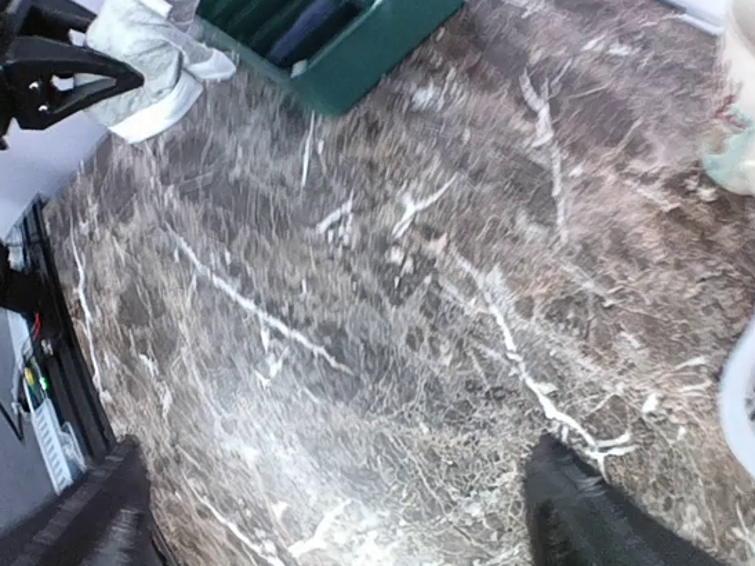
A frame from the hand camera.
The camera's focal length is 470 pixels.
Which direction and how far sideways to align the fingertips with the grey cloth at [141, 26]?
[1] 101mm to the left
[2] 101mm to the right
[1] 101mm to the left

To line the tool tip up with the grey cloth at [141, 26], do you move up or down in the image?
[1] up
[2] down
[1] up

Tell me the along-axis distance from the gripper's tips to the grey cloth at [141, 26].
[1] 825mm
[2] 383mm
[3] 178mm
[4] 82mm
[3] 178mm

